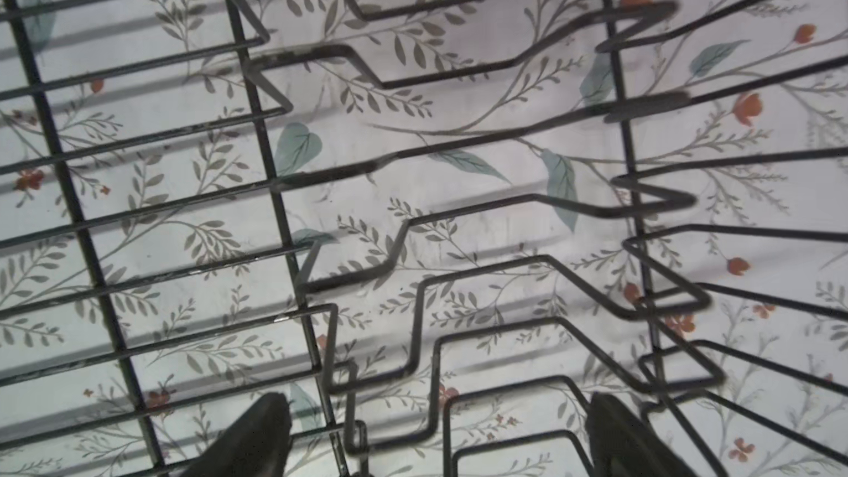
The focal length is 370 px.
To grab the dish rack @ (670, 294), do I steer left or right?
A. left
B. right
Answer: B. right
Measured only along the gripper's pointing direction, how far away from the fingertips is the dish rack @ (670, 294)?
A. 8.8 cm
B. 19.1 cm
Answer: A. 8.8 cm
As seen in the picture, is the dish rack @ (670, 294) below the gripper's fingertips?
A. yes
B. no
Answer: B. no
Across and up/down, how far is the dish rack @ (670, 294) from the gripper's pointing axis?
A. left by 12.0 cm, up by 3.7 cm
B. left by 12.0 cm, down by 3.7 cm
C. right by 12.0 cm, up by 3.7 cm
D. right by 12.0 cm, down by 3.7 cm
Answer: D. right by 12.0 cm, down by 3.7 cm
